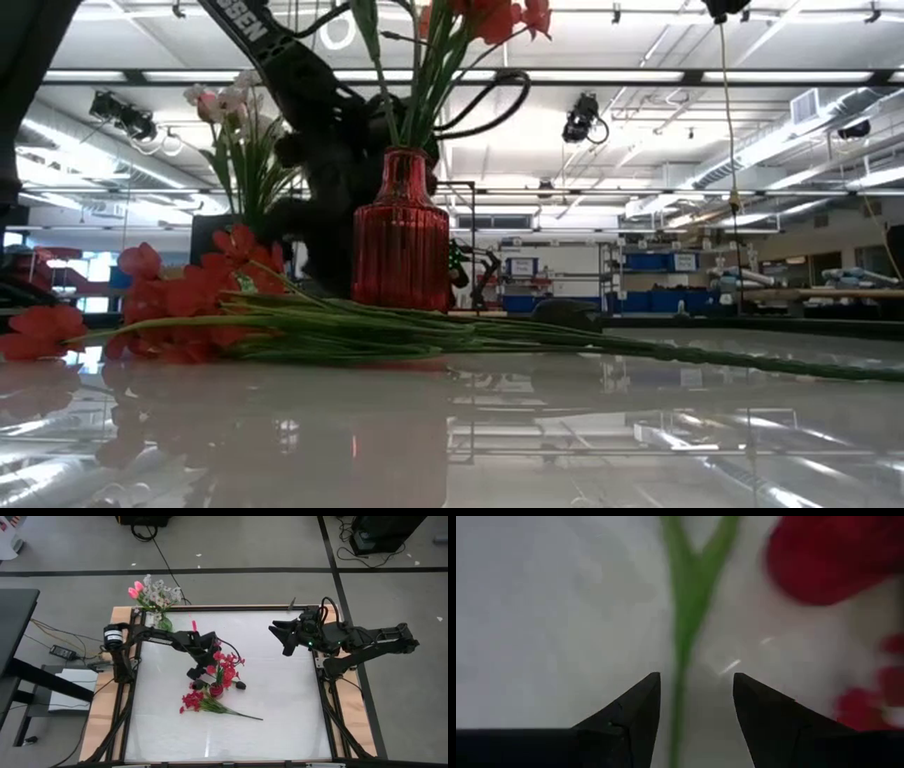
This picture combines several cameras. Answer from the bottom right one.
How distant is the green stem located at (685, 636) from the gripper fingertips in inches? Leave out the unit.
1
